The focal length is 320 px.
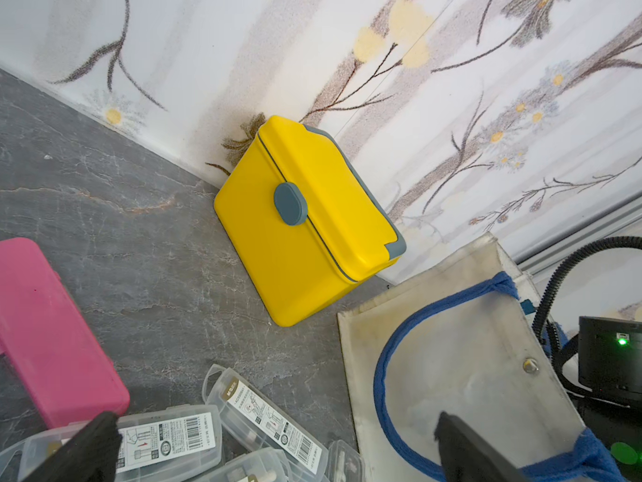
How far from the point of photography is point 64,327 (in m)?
0.210

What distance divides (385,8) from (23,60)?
1.421 feet

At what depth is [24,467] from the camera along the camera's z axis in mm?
150

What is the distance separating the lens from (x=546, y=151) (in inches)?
23.96

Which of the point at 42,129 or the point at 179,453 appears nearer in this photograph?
the point at 179,453

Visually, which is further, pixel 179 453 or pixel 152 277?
pixel 152 277

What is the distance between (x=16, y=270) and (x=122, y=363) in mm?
104

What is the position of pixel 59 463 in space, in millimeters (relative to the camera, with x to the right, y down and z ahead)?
(-62, 49, 65)

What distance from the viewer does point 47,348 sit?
19.7cm

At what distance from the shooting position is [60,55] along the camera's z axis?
33.9 cm

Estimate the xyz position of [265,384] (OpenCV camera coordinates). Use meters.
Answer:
(-0.062, 0.146, 0.333)

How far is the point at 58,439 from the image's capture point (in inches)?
6.48

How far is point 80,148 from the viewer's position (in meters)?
0.321

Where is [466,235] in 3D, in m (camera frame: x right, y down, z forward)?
(0.304, -0.009, 0.730)

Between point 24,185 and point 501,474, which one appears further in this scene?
point 24,185

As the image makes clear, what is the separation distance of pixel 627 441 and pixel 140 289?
0.408m

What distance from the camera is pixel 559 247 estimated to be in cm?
77.4

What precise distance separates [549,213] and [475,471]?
30.81 inches

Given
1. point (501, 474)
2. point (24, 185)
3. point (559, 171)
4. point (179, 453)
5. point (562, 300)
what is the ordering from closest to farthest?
1. point (501, 474)
2. point (179, 453)
3. point (24, 185)
4. point (559, 171)
5. point (562, 300)

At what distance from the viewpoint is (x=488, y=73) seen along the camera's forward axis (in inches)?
19.27

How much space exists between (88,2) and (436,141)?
503 millimetres

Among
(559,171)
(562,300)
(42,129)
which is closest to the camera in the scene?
(42,129)
